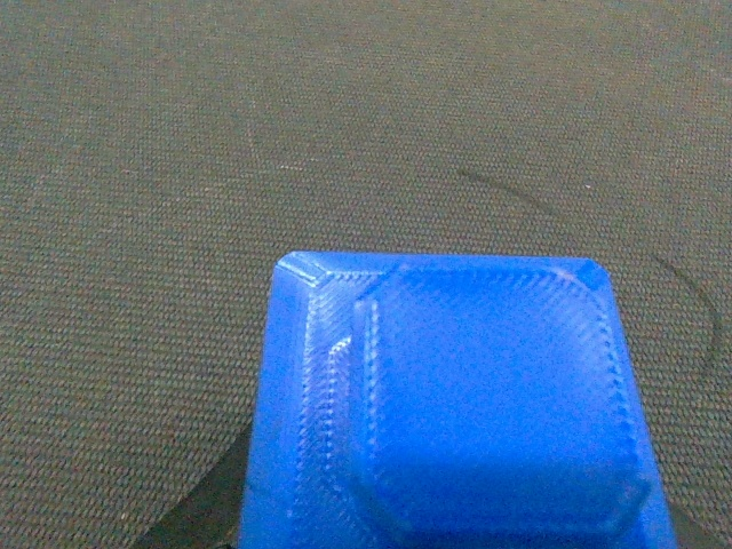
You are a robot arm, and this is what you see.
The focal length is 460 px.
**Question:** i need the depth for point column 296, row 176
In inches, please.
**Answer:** 6.1

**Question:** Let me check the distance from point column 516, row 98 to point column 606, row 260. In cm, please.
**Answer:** 7.7

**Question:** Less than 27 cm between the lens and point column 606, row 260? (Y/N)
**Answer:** Y.

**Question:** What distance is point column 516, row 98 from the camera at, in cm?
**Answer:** 18.1

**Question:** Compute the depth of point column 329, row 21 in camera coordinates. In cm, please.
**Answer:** 20.2

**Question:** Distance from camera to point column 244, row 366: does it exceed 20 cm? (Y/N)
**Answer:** N.

